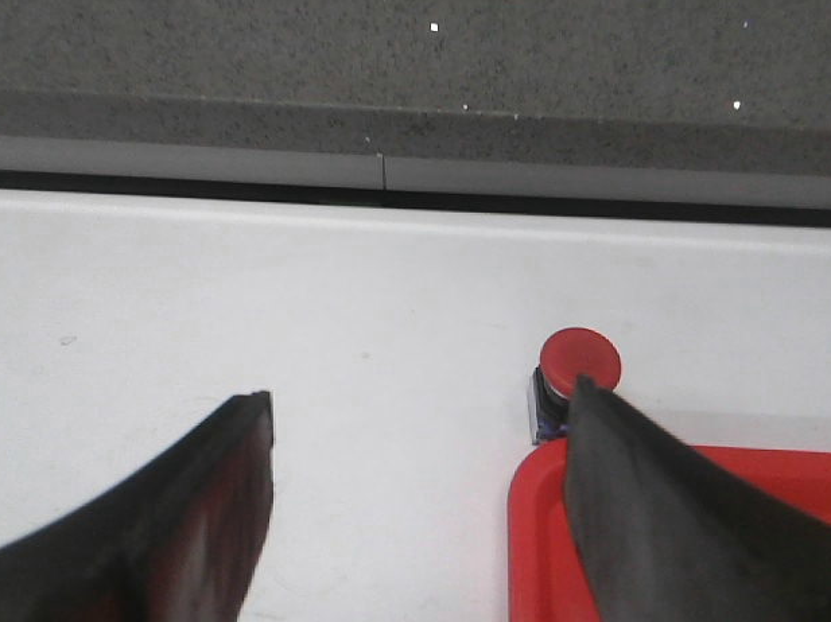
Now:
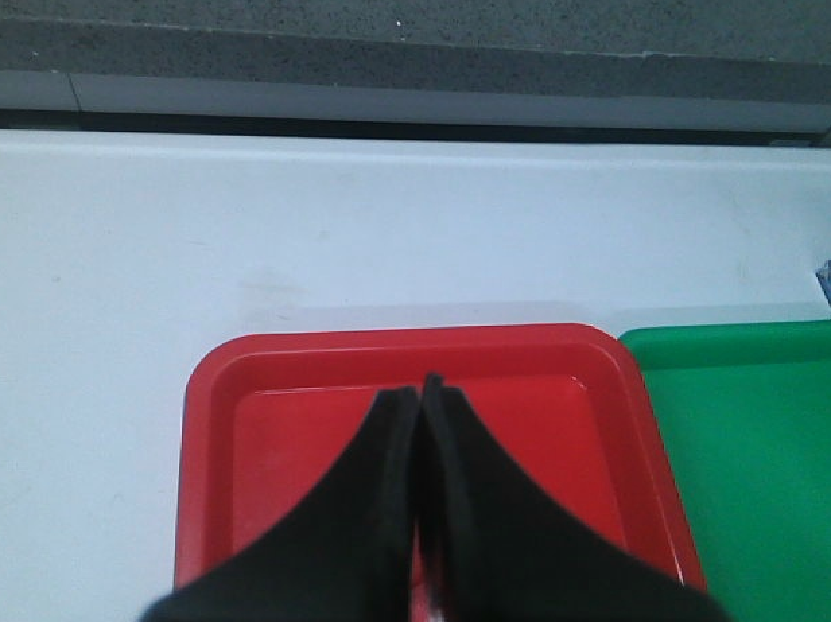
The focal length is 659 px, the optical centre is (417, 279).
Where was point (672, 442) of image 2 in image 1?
out of view
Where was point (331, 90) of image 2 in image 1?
[643, 173]
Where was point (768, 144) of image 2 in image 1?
out of view
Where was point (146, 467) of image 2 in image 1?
[460, 570]
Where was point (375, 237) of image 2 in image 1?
[684, 333]
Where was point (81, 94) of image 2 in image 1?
[389, 175]
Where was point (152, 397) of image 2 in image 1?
[463, 492]
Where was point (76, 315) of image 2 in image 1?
[387, 395]
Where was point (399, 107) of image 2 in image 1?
[711, 189]
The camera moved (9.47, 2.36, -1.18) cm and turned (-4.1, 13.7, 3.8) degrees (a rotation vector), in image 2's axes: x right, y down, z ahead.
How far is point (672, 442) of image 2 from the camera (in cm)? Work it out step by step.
Same point in image 1: out of view, so can't triangulate
Depth ~ 41.0 cm
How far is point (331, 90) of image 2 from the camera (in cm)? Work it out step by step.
Same point in image 1: (643, 173)
Lens distortion: small
Corrected for the turn = (643, 173) rotated by (4.1, -13.7, -3.8) degrees = (471, 121)
Disparity in x = 471 - 331 = 140 px
Pixels from centre = 471 - 417 = 54 px
Depth = (focal length * move right - pixels from centre * move ahead) / disparity = (659 * 9.47 - 54 * (-1.18)) / 140 = (6240.73 - (-63.72)) / 140 = 6304.45 / 140 = 45.0 cm
